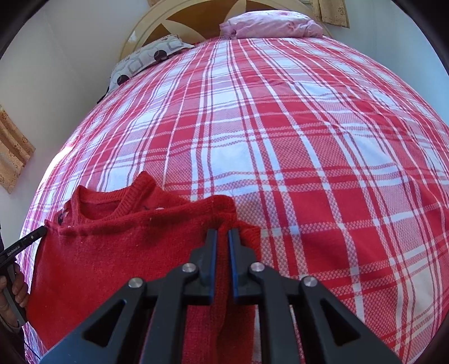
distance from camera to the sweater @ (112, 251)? The sweater @ (112, 251) sits 14.2 cm from the camera.
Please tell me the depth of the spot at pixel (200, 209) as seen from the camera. By my estimate, the spot at pixel (200, 209) is 13.3 cm from the camera.
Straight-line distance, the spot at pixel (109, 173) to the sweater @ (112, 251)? The distance separating the spot at pixel (109, 173) and the sweater @ (112, 251) is roughly 14.0 cm.
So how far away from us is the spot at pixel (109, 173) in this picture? Along the camera's viewing axis, the spot at pixel (109, 173) is 22.9 cm out.
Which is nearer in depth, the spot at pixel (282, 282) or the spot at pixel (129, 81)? Of the spot at pixel (282, 282) and the spot at pixel (129, 81), the shallower in depth is the spot at pixel (282, 282).
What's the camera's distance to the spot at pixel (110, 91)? The spot at pixel (110, 91) appears at a camera distance of 79.3 cm.
